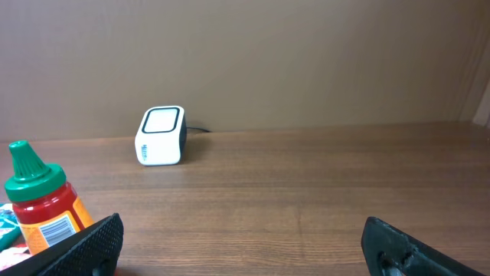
1. How far apart are the fingertips and the red bottle, in inches? Return JSON.
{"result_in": 7.8}
